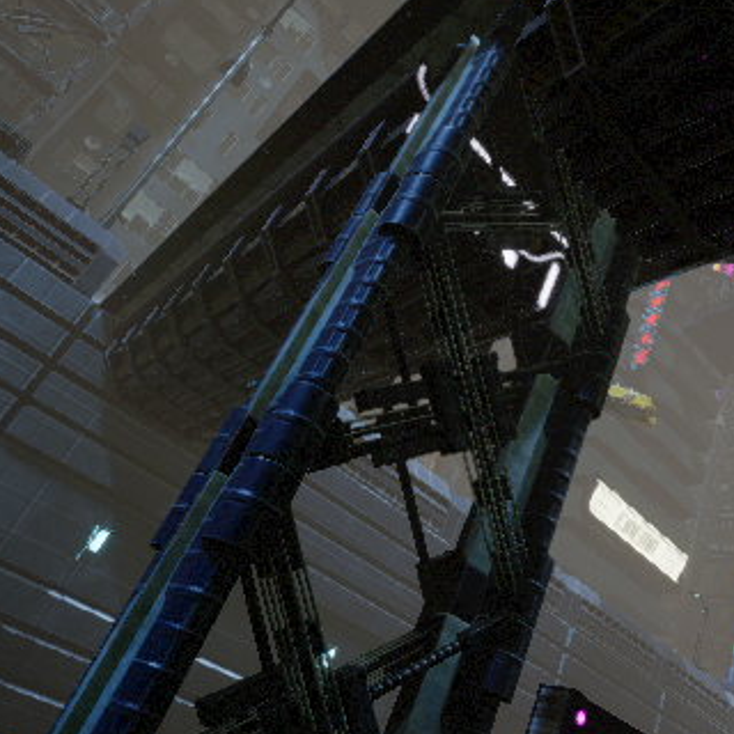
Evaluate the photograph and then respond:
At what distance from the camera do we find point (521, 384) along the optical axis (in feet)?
27.1

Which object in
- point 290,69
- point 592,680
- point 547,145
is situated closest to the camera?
point 547,145

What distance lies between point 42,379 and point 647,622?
1583 inches

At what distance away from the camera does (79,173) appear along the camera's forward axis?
34.6 meters

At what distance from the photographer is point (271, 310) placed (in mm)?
12016

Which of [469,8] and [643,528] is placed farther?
[643,528]

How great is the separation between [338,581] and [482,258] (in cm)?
1386

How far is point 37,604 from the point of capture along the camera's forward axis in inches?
652

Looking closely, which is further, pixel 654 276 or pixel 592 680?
pixel 592 680

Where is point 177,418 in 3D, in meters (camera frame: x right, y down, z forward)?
(-4.16, 1.28, 17.80)

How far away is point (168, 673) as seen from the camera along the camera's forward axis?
4.61 metres

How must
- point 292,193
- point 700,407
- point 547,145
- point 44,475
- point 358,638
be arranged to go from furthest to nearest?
1. point 700,407
2. point 358,638
3. point 44,475
4. point 292,193
5. point 547,145

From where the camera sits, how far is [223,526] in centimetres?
498

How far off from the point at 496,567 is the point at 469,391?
161 centimetres

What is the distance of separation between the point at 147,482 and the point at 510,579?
13.7 m

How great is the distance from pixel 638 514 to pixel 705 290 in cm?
2212

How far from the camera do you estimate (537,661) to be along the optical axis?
924 inches

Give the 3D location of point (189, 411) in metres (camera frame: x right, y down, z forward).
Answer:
(-3.76, 1.08, 17.15)

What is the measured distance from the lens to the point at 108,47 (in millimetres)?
33713

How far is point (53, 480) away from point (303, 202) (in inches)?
400

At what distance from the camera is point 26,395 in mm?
17895

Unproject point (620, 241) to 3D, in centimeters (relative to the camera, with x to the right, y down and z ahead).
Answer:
(307, -149, 857)
